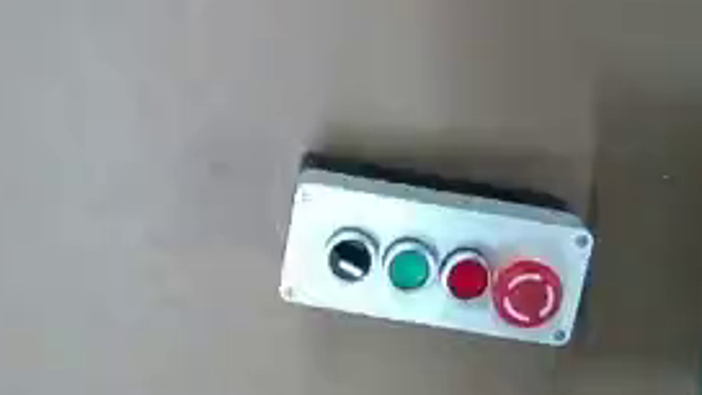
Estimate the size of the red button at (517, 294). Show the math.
Actual span ≈ 3.7 cm
Edges: (494, 294), (561, 294)
Apparent span = 561 - 494 = 67 px
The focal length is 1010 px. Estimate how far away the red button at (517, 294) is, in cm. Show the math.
Distance from the camera = focal length · actual span / apparent span = 1010 · 3.7 / 67 = 55.8 cm
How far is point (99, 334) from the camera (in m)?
0.642
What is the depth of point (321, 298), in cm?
56.8
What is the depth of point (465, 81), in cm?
61.5
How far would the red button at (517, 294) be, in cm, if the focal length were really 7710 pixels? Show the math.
Distance from the camera = focal length · actual span / apparent span = 7710 · 3.7 / 67 = 425.8 cm
